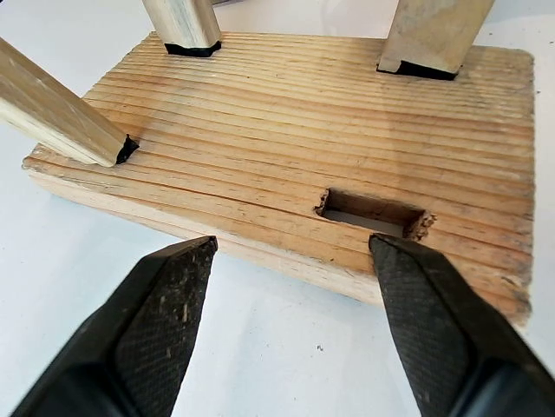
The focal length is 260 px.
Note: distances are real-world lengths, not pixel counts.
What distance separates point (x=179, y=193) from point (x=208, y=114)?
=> About 2.2 inches apart.
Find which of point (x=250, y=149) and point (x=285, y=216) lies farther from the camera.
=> That's point (x=250, y=149).
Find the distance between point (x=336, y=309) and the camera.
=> Point (x=336, y=309) sits about 4.7 inches away.
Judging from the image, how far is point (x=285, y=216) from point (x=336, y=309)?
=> Around 1.9 inches, point to point.
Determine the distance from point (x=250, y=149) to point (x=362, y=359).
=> Estimated: 4.3 inches.
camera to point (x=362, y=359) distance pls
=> Close to 4.3 inches.
